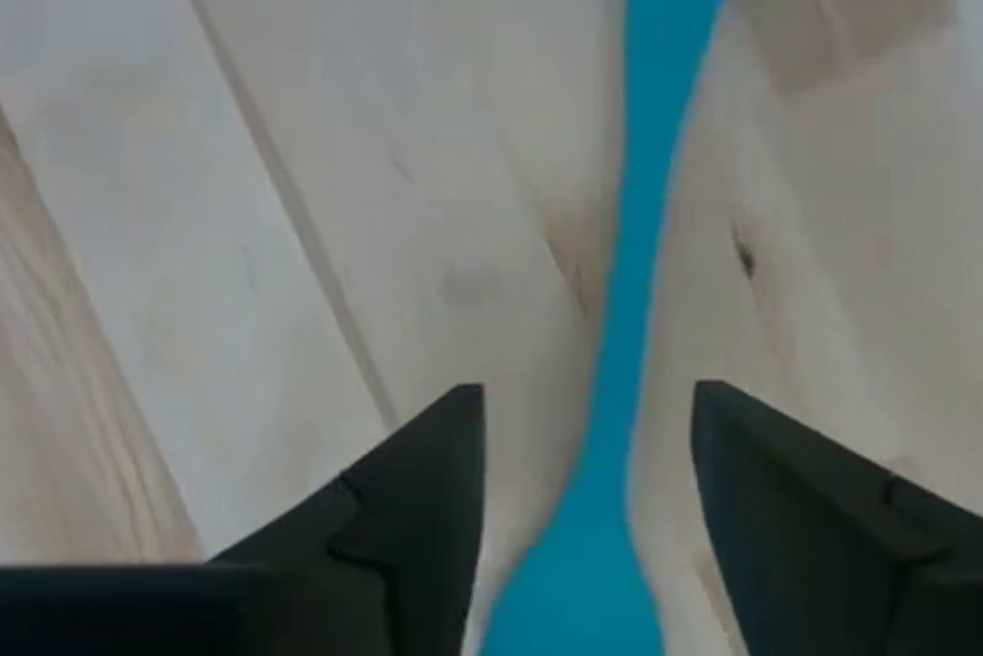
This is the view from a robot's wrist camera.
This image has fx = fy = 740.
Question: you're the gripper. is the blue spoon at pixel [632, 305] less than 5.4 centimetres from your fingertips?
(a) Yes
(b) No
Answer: (a)

